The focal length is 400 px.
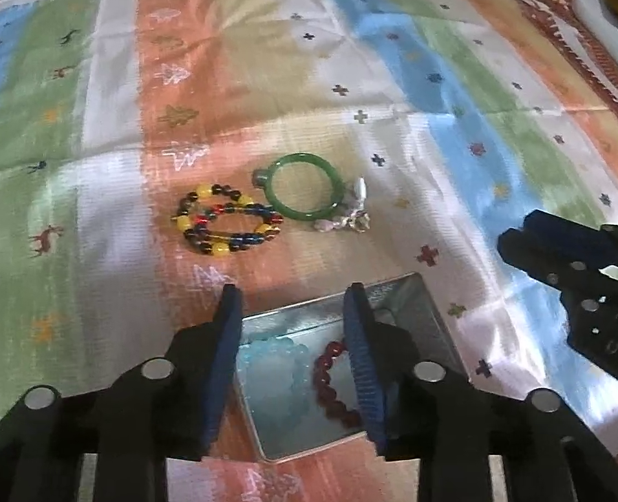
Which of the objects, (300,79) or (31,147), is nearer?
(31,147)

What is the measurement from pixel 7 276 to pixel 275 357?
237 mm

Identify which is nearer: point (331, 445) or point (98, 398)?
point (98, 398)

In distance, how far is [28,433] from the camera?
2.29 inches

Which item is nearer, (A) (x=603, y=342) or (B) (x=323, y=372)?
(A) (x=603, y=342)

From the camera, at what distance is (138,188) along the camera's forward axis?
13.08 inches

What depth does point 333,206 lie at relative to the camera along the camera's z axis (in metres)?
0.368

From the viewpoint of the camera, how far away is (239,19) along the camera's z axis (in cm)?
47.9

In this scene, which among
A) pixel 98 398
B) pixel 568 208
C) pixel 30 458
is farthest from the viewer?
pixel 568 208

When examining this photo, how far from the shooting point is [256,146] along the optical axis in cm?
37.6

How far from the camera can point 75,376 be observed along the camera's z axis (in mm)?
245

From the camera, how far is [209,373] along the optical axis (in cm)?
8.6

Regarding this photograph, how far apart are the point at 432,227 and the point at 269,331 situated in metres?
0.187

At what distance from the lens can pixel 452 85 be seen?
0.481 metres

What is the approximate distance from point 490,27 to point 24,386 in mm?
875

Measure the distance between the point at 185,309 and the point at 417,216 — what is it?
0.227 m

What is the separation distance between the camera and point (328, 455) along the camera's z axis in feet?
0.849

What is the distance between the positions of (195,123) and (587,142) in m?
0.585

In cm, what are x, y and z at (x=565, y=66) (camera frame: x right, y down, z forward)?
(53.9, -35.8, 63.1)

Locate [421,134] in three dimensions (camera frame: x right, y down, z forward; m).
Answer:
(0.128, -0.129, 0.422)

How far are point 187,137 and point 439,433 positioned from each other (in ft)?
1.186

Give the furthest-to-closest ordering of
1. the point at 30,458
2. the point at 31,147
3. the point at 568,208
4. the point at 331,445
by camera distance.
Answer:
the point at 568,208 → the point at 31,147 → the point at 331,445 → the point at 30,458

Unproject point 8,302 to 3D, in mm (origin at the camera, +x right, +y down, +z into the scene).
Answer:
(-245, 51, 258)
